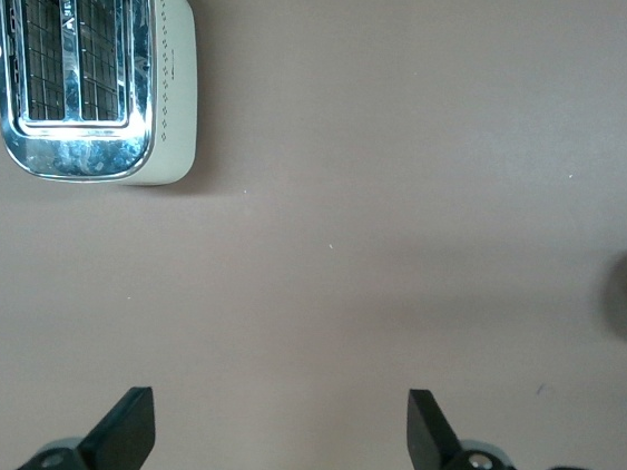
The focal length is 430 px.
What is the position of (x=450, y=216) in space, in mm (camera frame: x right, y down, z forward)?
(189, -25, 600)

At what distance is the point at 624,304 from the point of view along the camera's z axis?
0.61 meters

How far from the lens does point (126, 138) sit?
421 mm

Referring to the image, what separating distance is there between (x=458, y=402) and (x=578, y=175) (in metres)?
0.36

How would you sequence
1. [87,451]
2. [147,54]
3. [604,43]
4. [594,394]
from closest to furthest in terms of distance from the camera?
[87,451], [147,54], [604,43], [594,394]

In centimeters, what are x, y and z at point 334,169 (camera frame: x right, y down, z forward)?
(2.9, -8.9, 59.4)

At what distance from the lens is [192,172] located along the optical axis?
59.4cm

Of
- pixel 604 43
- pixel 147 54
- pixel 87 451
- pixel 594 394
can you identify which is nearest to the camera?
pixel 87 451

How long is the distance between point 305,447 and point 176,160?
0.45 m

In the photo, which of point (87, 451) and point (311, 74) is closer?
point (87, 451)

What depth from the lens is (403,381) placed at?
62.1cm

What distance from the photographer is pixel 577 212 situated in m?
0.60

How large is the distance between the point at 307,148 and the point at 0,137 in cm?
42.3

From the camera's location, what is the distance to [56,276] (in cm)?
60.6

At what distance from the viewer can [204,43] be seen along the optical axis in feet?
1.90

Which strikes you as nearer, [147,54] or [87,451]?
[87,451]

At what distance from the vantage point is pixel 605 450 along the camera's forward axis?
631mm

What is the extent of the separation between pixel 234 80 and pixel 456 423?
58.1cm

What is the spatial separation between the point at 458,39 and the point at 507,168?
18.4 cm

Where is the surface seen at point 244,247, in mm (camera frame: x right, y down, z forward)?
(-96, 18, 603)

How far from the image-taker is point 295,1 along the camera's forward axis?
57.6 centimetres

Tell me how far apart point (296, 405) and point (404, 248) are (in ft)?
0.91

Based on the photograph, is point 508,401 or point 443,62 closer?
point 443,62
